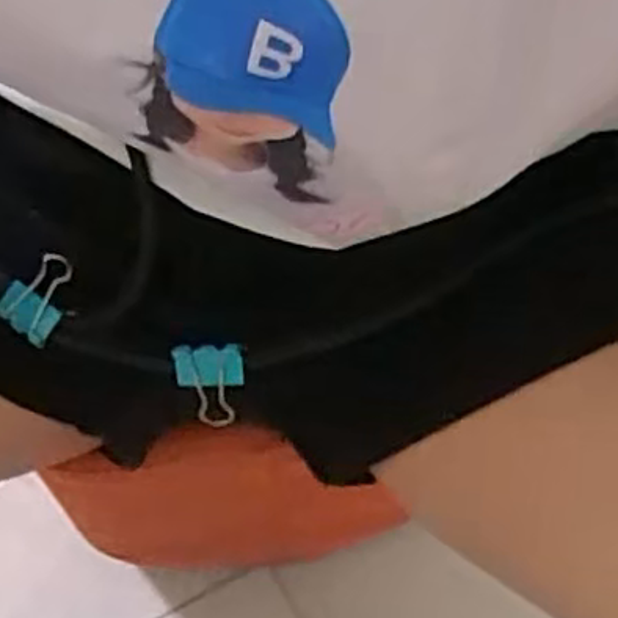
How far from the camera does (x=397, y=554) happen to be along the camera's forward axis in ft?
2.379

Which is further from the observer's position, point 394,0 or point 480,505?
point 480,505

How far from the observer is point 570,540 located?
0.373 m

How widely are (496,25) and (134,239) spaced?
0.180 meters

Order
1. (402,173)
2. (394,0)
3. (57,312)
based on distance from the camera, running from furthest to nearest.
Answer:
(57,312)
(402,173)
(394,0)

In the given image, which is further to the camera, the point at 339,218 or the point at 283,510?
the point at 283,510

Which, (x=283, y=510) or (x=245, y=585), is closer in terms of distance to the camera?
(x=283, y=510)

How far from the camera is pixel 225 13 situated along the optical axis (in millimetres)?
228

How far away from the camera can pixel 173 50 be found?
23.6 centimetres

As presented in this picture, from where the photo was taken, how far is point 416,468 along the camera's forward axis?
413 mm

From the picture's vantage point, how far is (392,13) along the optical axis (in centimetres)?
21.7

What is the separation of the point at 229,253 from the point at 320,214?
0.085 metres

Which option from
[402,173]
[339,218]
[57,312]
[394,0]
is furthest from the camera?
[57,312]

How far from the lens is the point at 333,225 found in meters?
0.299

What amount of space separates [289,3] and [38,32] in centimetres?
6.4

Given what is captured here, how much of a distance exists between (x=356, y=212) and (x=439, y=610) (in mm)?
485

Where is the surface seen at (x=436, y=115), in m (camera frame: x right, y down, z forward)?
(0.029, -0.044, 0.240)

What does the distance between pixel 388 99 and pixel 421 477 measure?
21.2 centimetres

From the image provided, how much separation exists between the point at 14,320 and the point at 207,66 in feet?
0.626

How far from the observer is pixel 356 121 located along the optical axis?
246 mm

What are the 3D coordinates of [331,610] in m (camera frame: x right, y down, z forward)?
(0.016, 0.209, 0.721)

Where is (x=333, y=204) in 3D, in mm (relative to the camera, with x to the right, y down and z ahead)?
(7, -28, 285)

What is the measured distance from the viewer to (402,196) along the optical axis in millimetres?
275
